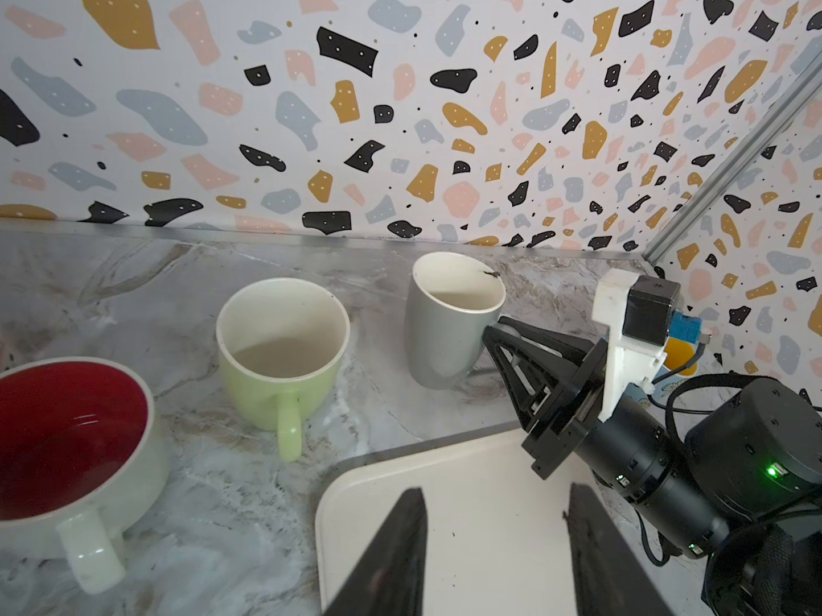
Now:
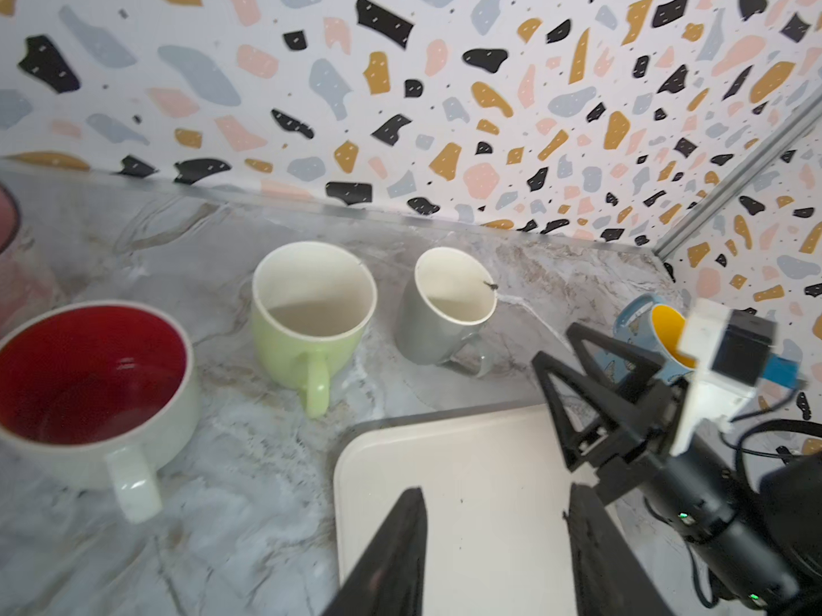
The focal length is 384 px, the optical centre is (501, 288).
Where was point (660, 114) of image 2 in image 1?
[636, 120]
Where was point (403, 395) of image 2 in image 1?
[388, 427]
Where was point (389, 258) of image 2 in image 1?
[370, 285]
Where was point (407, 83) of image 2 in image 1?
[377, 109]
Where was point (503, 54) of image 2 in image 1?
[472, 73]
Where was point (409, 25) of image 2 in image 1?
[373, 52]
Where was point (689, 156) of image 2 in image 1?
[669, 159]
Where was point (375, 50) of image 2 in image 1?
[340, 79]
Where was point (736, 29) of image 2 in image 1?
[705, 32]
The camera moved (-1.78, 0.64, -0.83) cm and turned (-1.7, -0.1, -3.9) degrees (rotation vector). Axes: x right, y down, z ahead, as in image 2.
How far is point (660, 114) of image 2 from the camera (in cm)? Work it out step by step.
Same point in image 1: (636, 120)
Lens distortion: small, but non-square pixels can throw off triangulation
Estimated depth ≈ 56.5 cm
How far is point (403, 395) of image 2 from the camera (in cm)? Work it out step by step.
Same point in image 1: (388, 427)
Lens distortion: small, but non-square pixels can throw off triangulation
Estimated depth ≈ 37.2 cm
